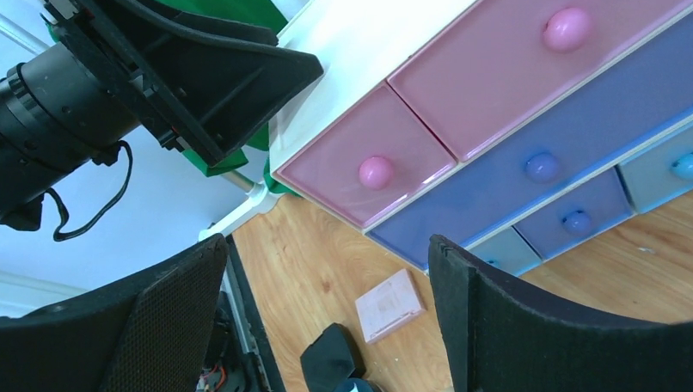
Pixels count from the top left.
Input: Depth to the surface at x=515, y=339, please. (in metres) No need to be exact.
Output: about 0.07 metres
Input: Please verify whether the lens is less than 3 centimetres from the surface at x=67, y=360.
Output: no
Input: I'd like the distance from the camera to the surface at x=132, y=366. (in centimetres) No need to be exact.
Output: about 8 centimetres
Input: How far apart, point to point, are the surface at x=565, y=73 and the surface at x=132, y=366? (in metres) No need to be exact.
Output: about 0.22 metres
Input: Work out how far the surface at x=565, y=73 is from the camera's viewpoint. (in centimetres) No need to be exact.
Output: about 19 centimetres
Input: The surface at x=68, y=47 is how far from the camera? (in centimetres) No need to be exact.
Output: about 17 centimetres
